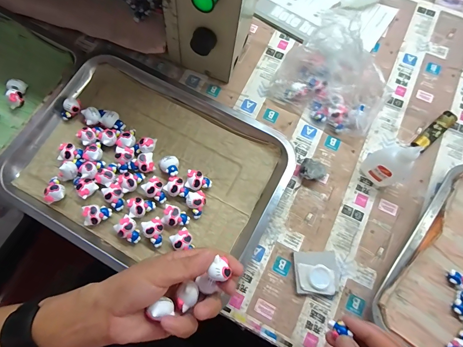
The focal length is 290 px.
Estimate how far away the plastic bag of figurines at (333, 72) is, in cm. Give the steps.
Edge pixels: (360, 11), (299, 111)
Actual size ≈ 16.1 cm
Apparent size = √((360 − 299)² + (111 − 11)²) = 117 px
Distance from the camera = focal length × actual size / apparent size = 290 × 16.1 / 117 = 39.9 cm
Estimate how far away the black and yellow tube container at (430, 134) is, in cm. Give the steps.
Edge pixels: (412, 146), (451, 112)
Actual size ≈ 7.4 cm
Apparent size = √((451 − 412)² + (146 − 112)²) = 52 px
Distance from the camera = focal length × actual size / apparent size = 290 × 7.4 / 52 = 41.3 cm
